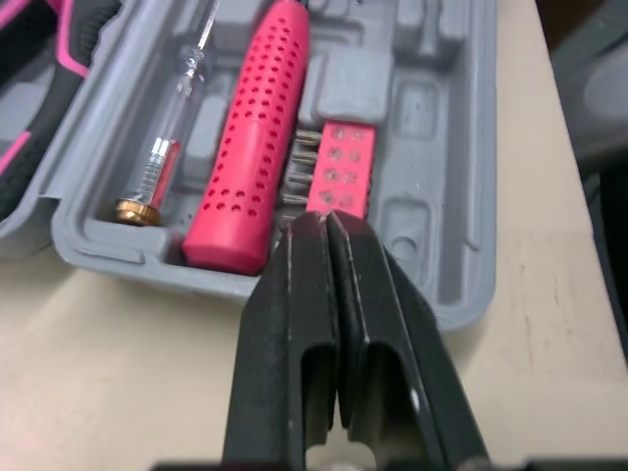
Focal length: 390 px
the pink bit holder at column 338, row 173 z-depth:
11.4cm
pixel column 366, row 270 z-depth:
6.8cm
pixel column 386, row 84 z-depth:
12.3cm
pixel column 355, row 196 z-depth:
11.0cm
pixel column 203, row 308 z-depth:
11.9cm
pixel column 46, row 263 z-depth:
13.0cm
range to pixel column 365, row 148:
11.6cm
